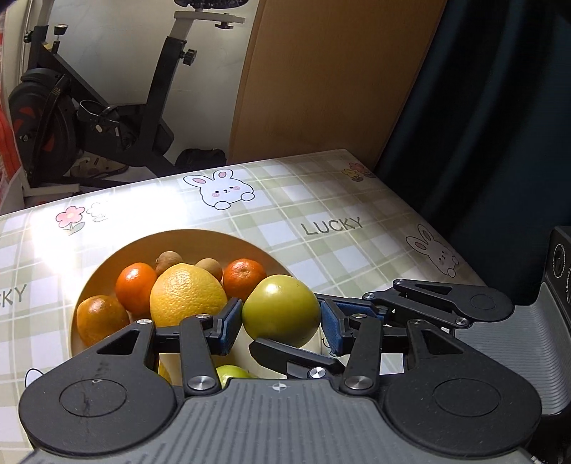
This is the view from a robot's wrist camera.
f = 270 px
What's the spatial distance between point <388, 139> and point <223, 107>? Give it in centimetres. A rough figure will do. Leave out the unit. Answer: 83
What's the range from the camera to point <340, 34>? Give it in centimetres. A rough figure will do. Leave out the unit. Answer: 33
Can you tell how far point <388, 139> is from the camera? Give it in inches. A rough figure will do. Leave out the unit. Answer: 19
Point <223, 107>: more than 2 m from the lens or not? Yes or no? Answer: No
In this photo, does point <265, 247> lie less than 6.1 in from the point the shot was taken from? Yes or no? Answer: No
